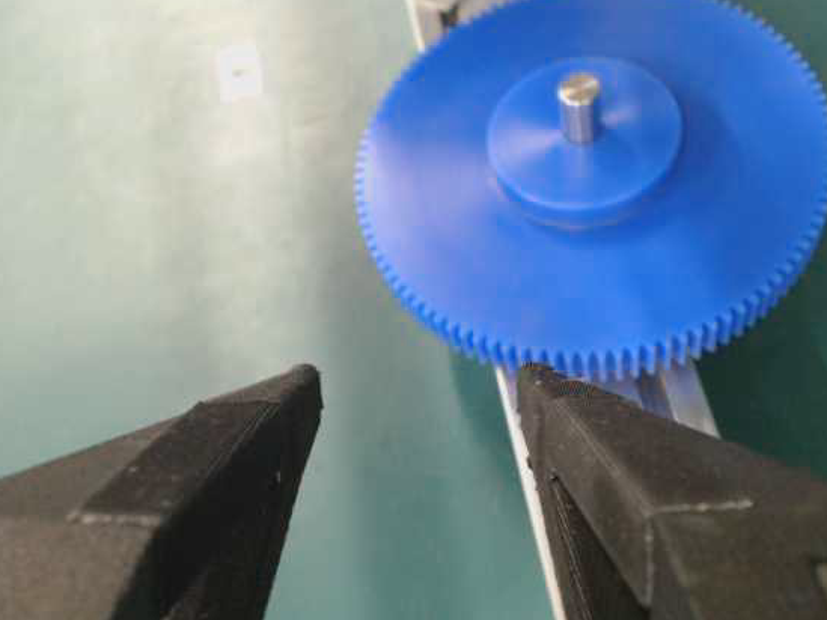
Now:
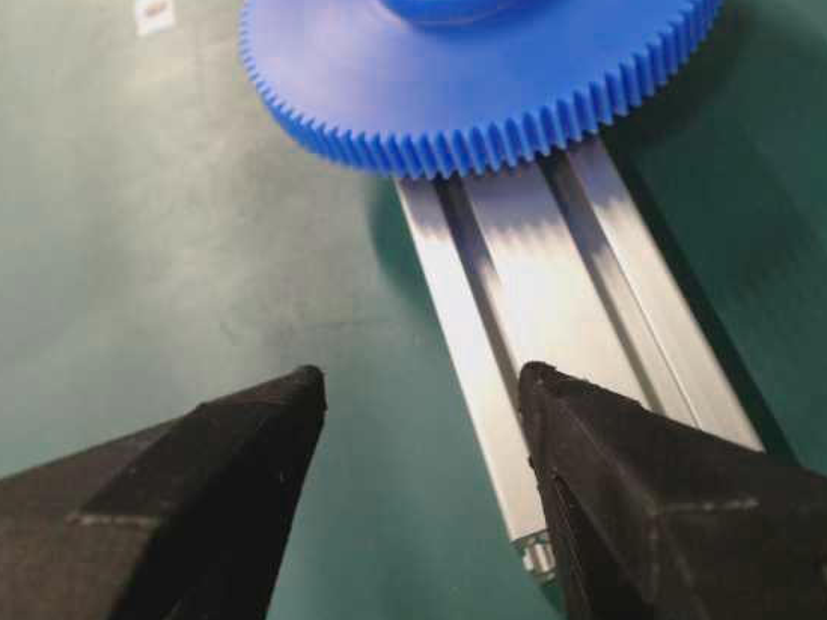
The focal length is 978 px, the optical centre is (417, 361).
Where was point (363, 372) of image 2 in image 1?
[437, 528]
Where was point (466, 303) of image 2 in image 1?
hidden
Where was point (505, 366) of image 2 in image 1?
hidden
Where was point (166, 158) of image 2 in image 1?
[250, 250]
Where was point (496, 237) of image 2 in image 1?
hidden
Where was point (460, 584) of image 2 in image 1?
out of view
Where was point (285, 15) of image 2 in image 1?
[398, 177]
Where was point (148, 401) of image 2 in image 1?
hidden
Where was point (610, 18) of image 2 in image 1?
[713, 261]
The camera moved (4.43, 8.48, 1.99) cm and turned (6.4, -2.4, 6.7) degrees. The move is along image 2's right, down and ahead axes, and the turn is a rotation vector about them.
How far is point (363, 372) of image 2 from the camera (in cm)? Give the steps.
Same point in image 1: (437, 528)
Lens distortion: small
Without the rotation = (437, 528) rotated by (-6.4, 2.4, -6.7) degrees = (505, 637)
Shift in y = 637 - 372 = 265 px
Pixels from centre = 637 - 361 = 276 px
Depth = (focal length * move down - pixels from centre * move ahead) / shift = (978 * 8.48 - 276 * 1.99) / 265 = (8293.44 - 549.24) / 265 = 7744.2 / 265 = 29.2 cm
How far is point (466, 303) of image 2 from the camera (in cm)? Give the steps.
Same point in image 1: hidden, so can't triangulate
Estimated depth ~ 26.4 cm
